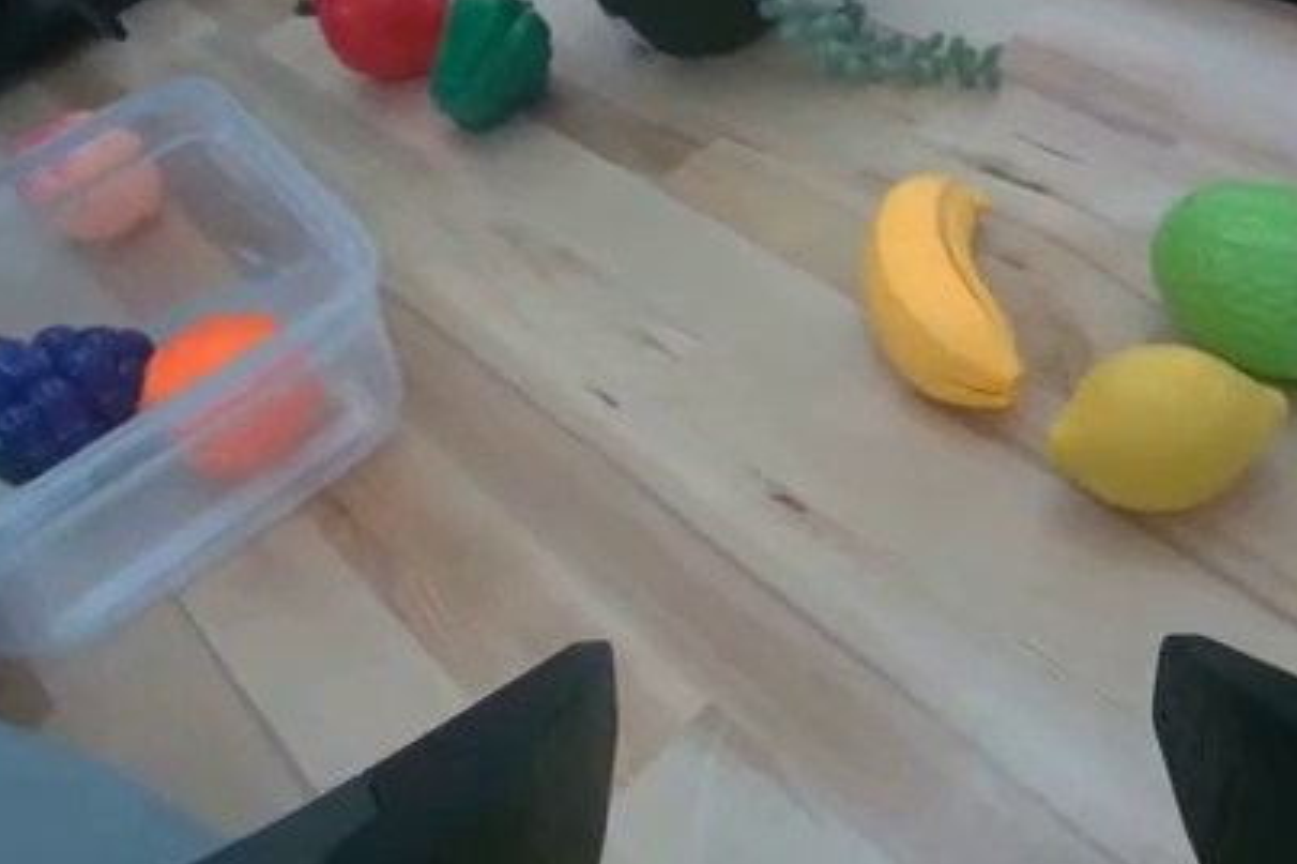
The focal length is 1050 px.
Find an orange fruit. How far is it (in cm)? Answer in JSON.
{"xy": [268, 415], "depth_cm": 29.1}
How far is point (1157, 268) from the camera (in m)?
0.31
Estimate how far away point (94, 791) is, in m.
0.25
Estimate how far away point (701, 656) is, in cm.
28.1
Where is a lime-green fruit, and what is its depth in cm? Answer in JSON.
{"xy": [1276, 277], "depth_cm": 27.8}
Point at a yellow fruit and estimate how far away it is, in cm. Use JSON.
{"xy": [1166, 422], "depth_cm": 26.1}
